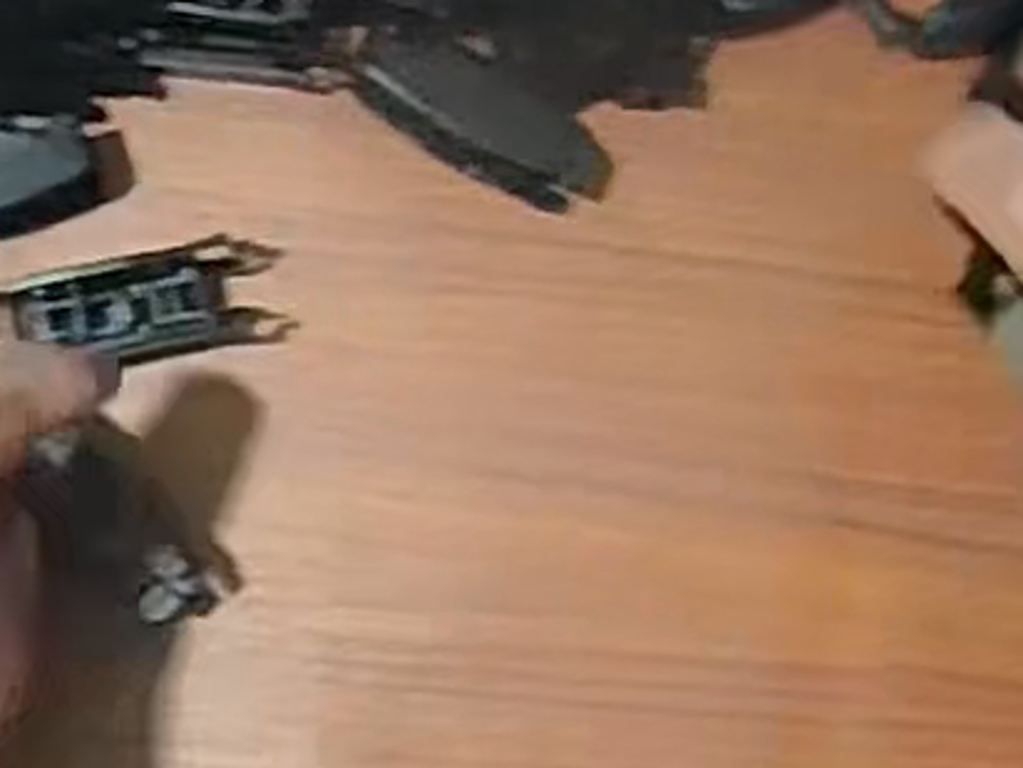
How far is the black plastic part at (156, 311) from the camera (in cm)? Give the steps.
Opposite edges: (0, 315), (277, 259)
Actual size ≈ 5.5 cm
Size in pixels = sqrt((277 - 0)^2 + (315 - 259)^2) = 283 px
Focal length ≈ 1690 px
Depth = focal length * actual size / size in pixels = 1690 * 5.5 / 283 = 32.8 cm
